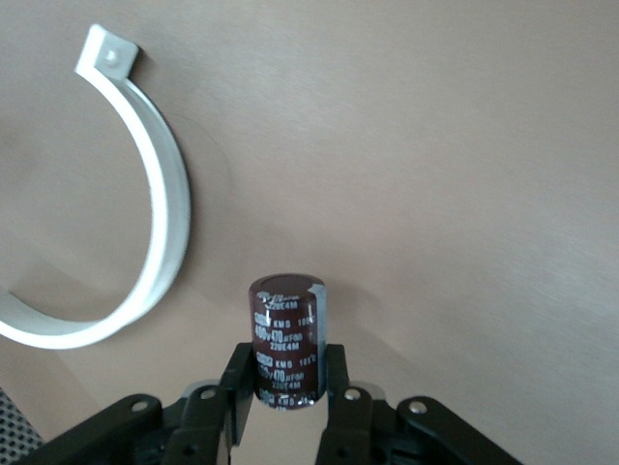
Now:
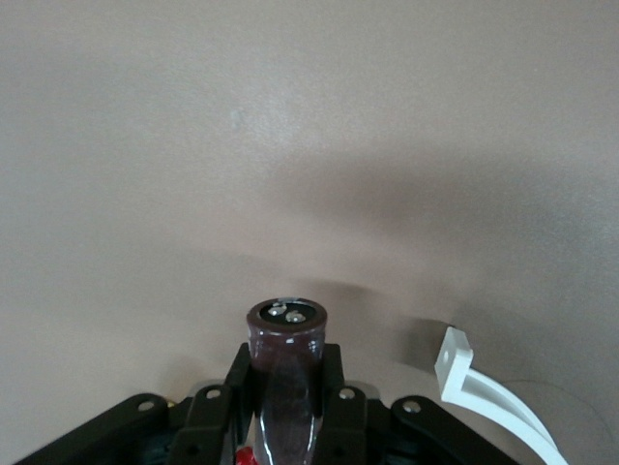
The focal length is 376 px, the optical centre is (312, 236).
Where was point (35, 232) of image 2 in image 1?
out of view
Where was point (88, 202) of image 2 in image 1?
out of view
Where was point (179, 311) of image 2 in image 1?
out of view
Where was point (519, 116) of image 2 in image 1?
out of view
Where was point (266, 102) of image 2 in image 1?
out of view
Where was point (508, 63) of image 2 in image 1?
out of view
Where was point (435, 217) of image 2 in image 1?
out of view
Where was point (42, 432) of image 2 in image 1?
out of view
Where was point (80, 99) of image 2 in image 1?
out of view
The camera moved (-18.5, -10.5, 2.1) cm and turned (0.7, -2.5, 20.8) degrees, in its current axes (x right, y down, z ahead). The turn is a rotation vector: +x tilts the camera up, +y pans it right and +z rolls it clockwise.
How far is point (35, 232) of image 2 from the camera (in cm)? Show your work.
Same point in image 1: out of view, so can't triangulate
Depth by eye ≈ 20.8 cm
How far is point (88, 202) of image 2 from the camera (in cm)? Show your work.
Same point in image 1: out of view, so can't triangulate
Depth by eye ≈ 19.9 cm
